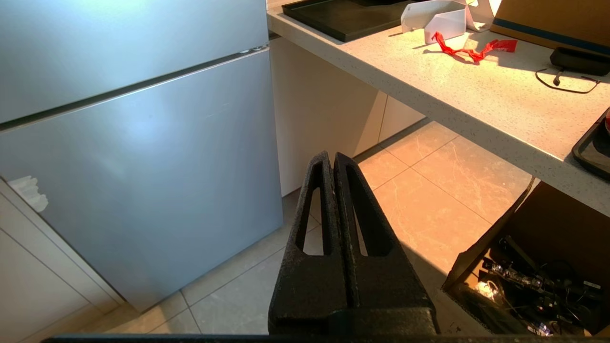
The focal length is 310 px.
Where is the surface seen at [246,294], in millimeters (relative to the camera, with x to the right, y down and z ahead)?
(-223, 449, 1135)

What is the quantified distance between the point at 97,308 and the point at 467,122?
4.021 feet

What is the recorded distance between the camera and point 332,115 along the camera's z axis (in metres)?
1.207

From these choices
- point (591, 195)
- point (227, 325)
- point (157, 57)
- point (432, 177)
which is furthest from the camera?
point (432, 177)

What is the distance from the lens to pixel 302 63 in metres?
0.961

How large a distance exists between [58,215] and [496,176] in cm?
170.8

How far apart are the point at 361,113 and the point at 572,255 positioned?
2.975ft

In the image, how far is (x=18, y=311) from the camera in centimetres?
85.5

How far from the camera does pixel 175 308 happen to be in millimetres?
1101

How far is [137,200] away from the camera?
794 millimetres

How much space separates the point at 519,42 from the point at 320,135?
72.3 centimetres

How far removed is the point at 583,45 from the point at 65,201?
1.125m

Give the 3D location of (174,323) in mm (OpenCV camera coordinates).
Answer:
(-462, 527, 1065)

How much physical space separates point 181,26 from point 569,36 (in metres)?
0.778

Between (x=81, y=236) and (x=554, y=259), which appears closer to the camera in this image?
(x=81, y=236)

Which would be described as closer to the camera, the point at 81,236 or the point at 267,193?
the point at 81,236

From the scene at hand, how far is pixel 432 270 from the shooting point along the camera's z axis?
1.183 metres

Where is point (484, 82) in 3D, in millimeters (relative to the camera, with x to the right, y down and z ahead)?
(309, -157, 528)

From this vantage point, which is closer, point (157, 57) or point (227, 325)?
point (157, 57)

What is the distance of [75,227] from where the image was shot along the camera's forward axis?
72.8 centimetres

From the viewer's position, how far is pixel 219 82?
2.443ft

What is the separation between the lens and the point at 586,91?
50.5cm

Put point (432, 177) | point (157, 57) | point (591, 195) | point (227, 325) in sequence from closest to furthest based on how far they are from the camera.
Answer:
point (591, 195)
point (157, 57)
point (227, 325)
point (432, 177)
